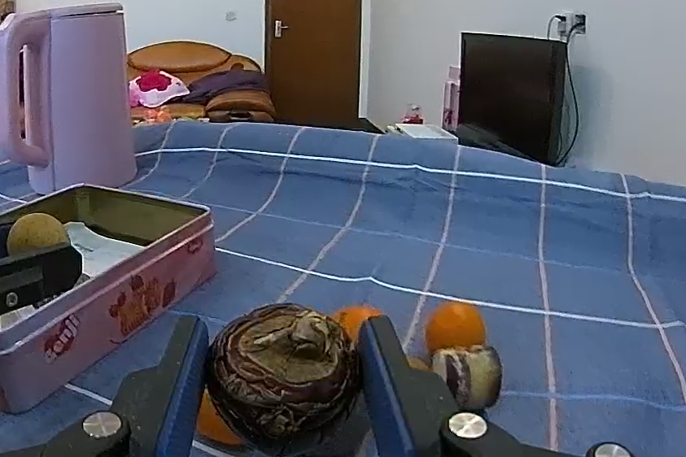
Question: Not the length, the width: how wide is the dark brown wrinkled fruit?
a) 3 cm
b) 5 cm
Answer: a

